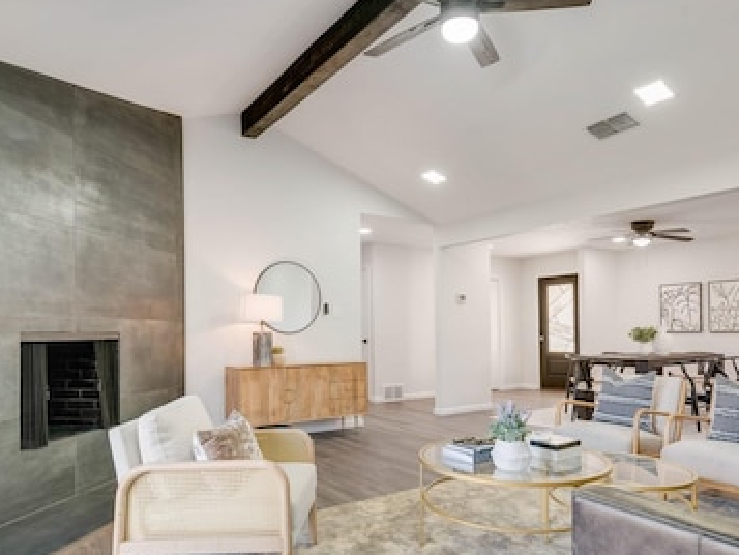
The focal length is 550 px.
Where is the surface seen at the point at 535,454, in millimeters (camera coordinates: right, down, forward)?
(856, 916, 2742)

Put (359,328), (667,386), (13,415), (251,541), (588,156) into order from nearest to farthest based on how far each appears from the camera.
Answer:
(251,541), (13,415), (667,386), (588,156), (359,328)

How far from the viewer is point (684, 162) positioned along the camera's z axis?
4.49 m

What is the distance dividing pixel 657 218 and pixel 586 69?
3.18 meters

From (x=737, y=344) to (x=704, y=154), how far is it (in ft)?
14.7

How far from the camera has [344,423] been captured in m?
5.94

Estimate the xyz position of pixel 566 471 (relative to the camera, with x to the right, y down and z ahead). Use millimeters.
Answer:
(954, 940, 2565)

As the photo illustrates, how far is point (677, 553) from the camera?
1059 millimetres

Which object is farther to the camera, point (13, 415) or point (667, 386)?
point (667, 386)

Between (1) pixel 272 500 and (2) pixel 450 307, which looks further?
(2) pixel 450 307

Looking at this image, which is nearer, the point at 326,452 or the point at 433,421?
the point at 326,452

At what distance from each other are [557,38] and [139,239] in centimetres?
335

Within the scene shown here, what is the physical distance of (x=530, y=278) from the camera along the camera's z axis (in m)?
9.68

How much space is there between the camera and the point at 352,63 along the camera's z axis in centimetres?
445

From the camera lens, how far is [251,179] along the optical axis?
5.55 metres

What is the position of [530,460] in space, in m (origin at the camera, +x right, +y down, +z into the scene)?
(0.82, 0.93, 2.68)

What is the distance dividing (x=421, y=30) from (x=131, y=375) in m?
3.18

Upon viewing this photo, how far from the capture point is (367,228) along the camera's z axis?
23.3 feet

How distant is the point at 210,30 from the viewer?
3599mm

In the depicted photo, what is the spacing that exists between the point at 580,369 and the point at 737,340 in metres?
2.85

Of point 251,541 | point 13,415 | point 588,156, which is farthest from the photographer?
point 588,156

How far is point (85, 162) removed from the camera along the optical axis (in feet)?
13.0

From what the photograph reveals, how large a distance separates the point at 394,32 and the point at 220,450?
3.13 meters
